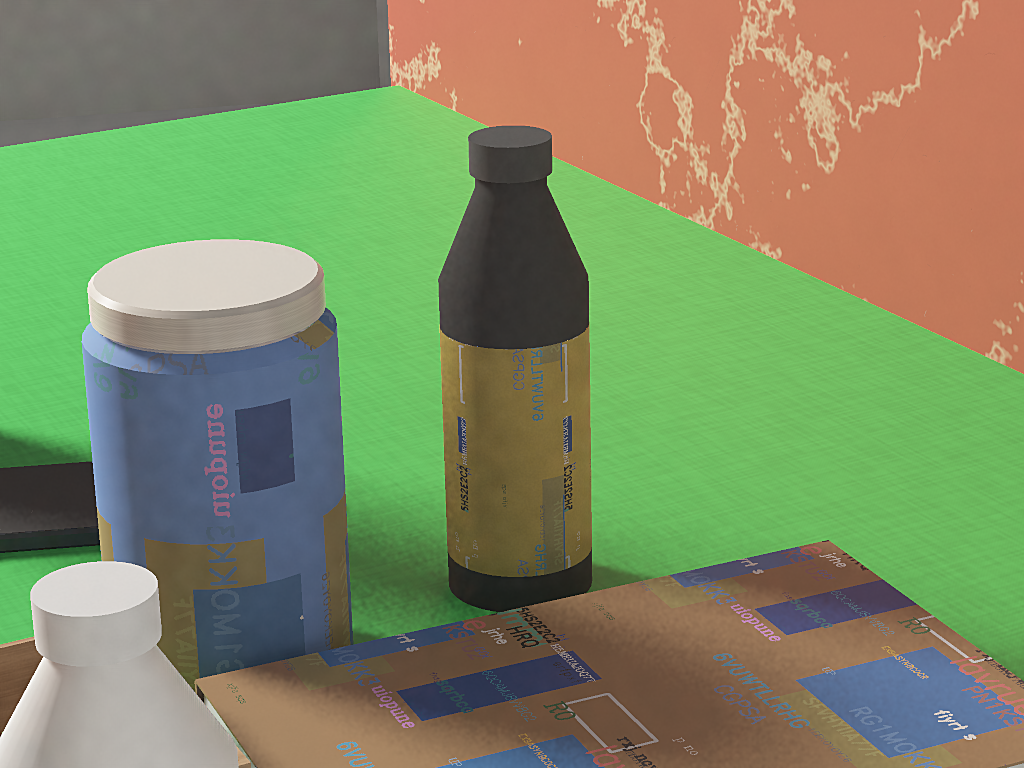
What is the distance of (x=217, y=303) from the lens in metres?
0.803

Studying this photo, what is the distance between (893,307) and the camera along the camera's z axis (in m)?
1.217

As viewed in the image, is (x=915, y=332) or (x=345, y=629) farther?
(x=915, y=332)

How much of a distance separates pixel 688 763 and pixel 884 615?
4.84 inches

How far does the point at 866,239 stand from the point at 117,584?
70.4 cm

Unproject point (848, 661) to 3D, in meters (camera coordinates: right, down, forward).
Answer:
(0.112, 0.092, 0.818)

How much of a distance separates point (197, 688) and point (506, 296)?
177mm

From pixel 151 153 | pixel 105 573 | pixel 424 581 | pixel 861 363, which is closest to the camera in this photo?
pixel 105 573

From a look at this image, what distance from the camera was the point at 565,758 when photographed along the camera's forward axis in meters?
0.763

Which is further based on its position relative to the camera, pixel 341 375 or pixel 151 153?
pixel 151 153

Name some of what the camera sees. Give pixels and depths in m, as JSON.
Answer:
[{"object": "bottle", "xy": [515, 384], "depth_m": 0.887}]

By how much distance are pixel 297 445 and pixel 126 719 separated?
0.818 ft

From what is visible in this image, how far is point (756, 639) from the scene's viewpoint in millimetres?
835

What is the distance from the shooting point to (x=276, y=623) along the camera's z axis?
0.837 m

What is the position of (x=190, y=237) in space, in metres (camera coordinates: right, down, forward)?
(-0.177, -0.081, 1.360)

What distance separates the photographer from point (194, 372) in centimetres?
79.9

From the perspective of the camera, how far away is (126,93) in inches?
89.03

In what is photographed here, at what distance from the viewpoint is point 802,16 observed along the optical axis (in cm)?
123.7
